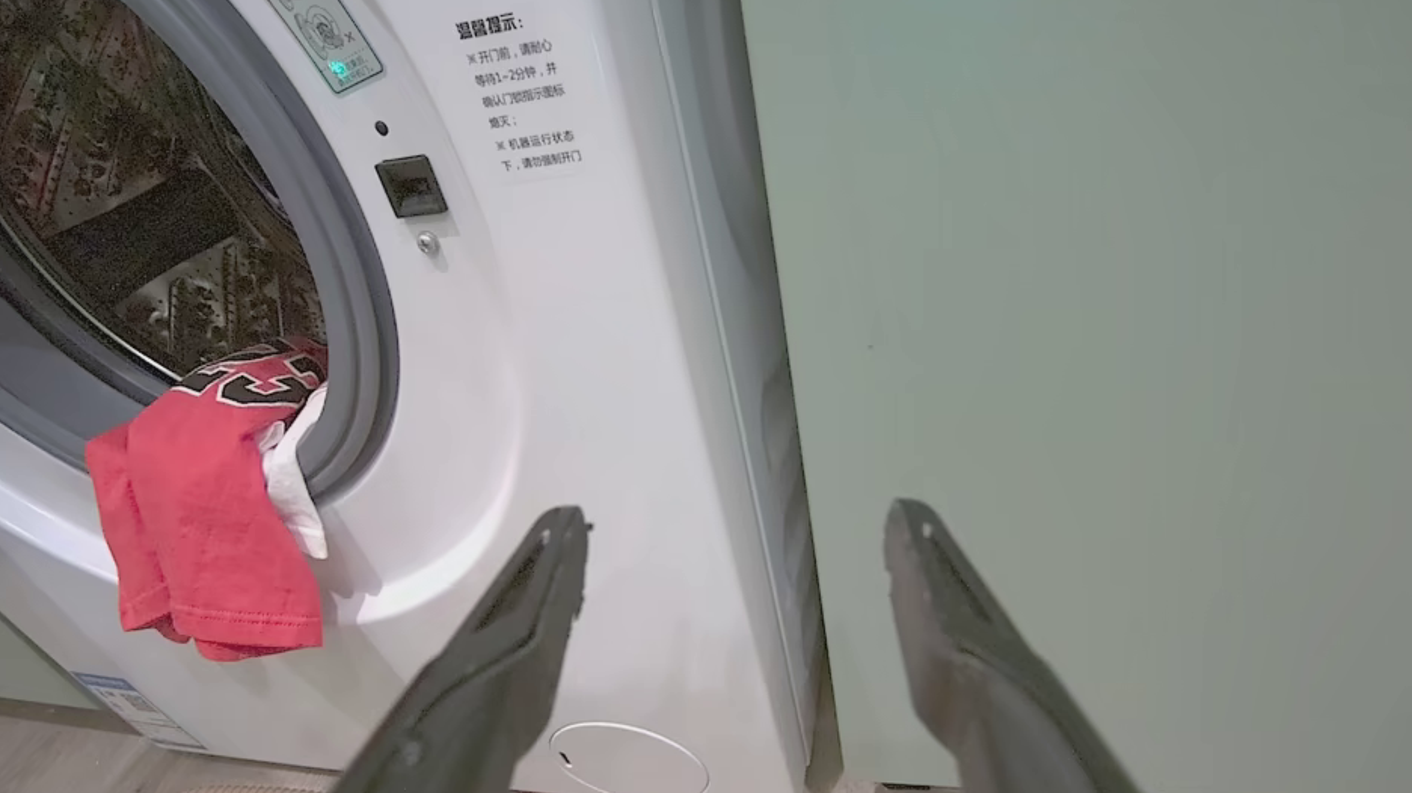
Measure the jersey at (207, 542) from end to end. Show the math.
True size ~ 17.7 cm
Endpoints: (206, 363), (208, 657)
Apparent size = sqrt((208 - 206)**2 + (657 - 363)**2) = 294 px
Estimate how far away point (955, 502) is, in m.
0.311
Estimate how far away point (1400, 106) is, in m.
0.198
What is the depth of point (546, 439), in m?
0.322
